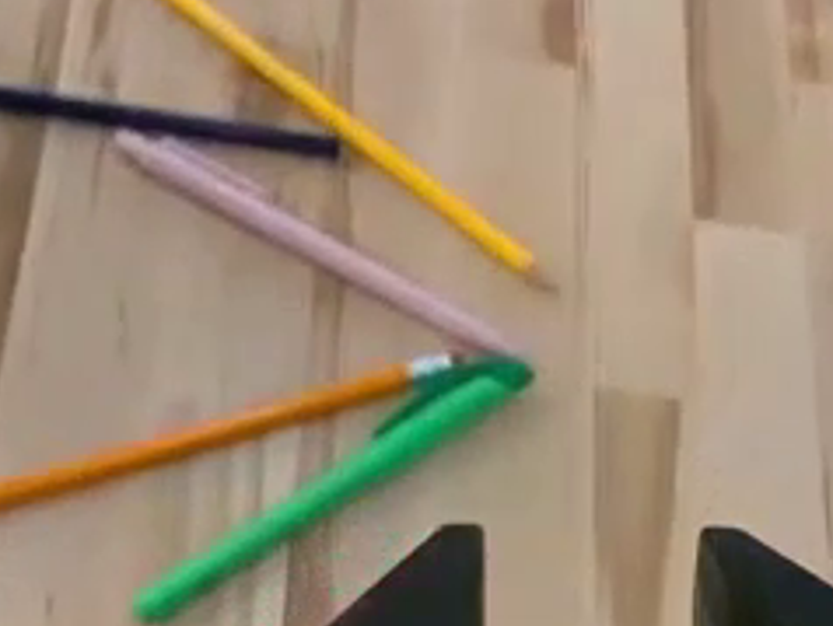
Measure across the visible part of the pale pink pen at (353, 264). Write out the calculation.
True size ≈ 14.7 cm
Opposite edges: (119, 133), (516, 356)
Apparent size = √((516 − 119)² + (356 − 133)²) = 455 px
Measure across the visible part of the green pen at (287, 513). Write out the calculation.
True size ≈ 13.8 cm
Opposite edges: (136, 614), (518, 360)
Apparent size = √((518 − 136)² + (614 − 360)²) = 459 px
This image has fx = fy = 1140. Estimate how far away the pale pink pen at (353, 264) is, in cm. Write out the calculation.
Distance from the camera = focal length × true size ÷ apparent size = 1140 × 14.7 ÷ 455 = 36.8 cm
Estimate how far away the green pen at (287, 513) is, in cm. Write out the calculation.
Distance from the camera = focal length × true size ÷ apparent size = 1140 × 13.8 ÷ 459 = 34.3 cm
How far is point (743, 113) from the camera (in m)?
0.44
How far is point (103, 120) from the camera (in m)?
0.37
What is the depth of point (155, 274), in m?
0.36
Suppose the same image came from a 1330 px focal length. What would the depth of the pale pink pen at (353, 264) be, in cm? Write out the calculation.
Distance from the camera = focal length × true size ÷ apparent size = 1330 × 14.7 ÷ 455 = 43.0 cm
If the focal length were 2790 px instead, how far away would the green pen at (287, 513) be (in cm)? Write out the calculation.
Distance from the camera = focal length × true size ÷ apparent size = 2790 × 13.8 ÷ 459 = 83.9 cm
